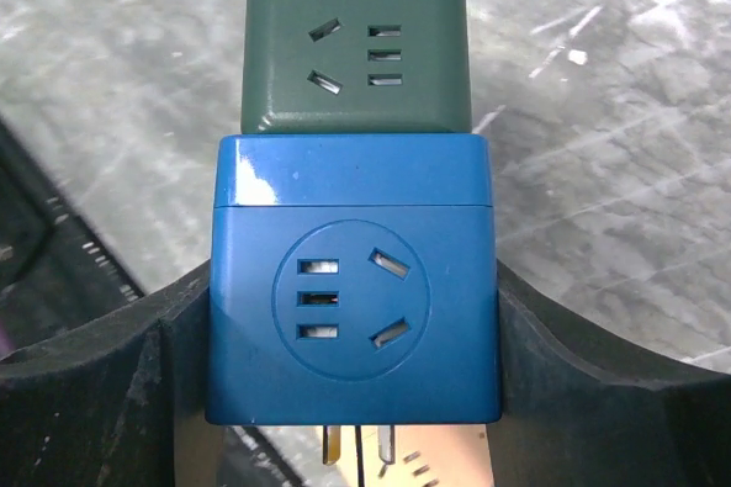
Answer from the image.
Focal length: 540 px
If someone viewed this photo upside down, would the socket near (354, 32) look lower than the blue power strip near (354, 295) to them?
Yes
Which of the socket near (354, 32) or the blue power strip near (354, 295) survives longer if the picture is cropped downward from its top?
The blue power strip
